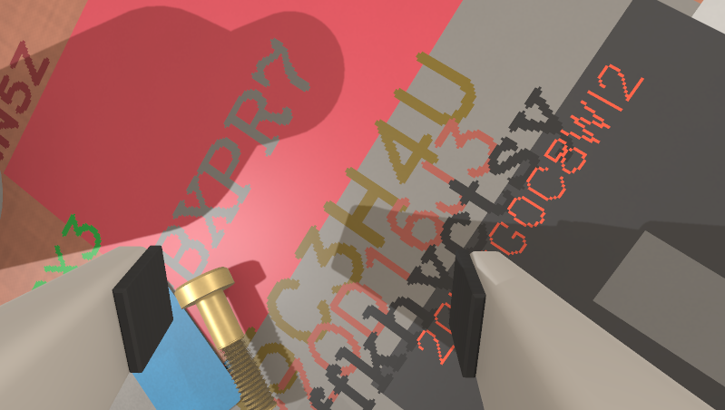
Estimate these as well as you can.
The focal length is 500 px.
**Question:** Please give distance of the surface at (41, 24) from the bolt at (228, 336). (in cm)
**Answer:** 11.7 centimetres or so.

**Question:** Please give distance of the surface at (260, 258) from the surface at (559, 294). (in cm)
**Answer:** 7.8 centimetres or so.

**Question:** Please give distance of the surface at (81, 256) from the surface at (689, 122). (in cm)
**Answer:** 17.0 centimetres or so.

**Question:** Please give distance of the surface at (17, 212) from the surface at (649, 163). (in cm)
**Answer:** 18.4 centimetres or so.

